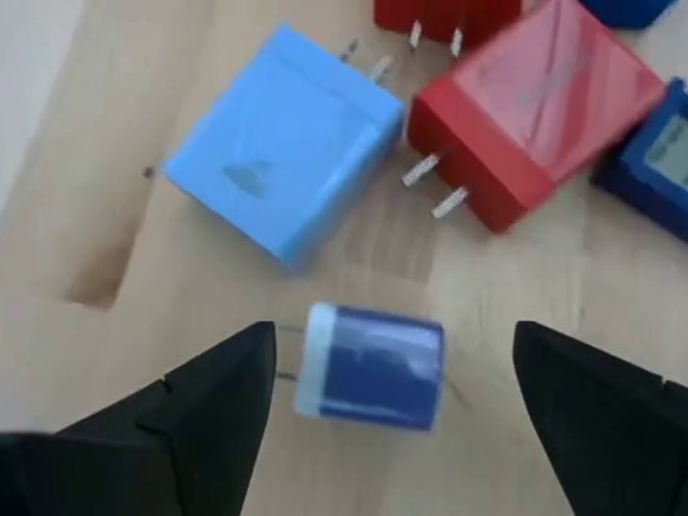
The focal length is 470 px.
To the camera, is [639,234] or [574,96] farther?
[639,234]

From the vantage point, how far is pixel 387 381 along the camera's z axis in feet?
0.36

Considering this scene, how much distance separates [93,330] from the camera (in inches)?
5.78

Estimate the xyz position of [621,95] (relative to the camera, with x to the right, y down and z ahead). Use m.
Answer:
(0.073, -0.043, 0.121)

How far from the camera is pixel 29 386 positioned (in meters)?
0.14

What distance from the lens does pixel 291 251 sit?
0.392ft

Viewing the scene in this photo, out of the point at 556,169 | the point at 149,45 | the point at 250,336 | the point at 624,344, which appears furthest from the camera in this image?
the point at 149,45

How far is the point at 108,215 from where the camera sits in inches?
6.05

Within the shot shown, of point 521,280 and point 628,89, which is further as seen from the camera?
point 521,280

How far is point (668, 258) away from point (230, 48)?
162 mm

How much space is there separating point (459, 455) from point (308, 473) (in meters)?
0.04

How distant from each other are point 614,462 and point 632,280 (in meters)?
0.09

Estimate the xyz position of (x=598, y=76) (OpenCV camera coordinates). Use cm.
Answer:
(6.8, -4.8, 12.2)

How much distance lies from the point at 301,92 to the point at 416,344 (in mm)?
72

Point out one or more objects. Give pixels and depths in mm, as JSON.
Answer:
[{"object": "small blue roll", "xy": [371, 364], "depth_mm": 109}, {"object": "light-blue plug block", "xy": [283, 145], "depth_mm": 121}, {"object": "red plug block", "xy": [539, 106], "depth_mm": 121}]

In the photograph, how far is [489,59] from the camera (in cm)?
12.4

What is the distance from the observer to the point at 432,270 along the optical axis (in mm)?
146

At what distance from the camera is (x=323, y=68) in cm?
12.5
